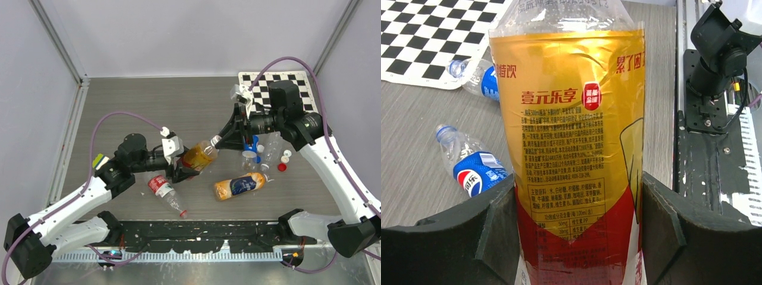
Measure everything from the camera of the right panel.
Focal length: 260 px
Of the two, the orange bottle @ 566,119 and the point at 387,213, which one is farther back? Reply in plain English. Of the orange bottle @ 566,119 and the point at 387,213, the more remote from the camera is the point at 387,213.
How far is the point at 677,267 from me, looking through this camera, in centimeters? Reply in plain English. From the lens, the point at 677,267 is about 7.5 centimeters away.
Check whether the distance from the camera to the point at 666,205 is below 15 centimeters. Yes.
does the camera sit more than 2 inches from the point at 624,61 Yes.
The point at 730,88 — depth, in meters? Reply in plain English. The point at 730,88 is at a depth of 0.472 meters.
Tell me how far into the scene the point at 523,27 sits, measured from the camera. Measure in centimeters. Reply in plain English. From the lens, the point at 523,27 is about 8.5 centimeters away.
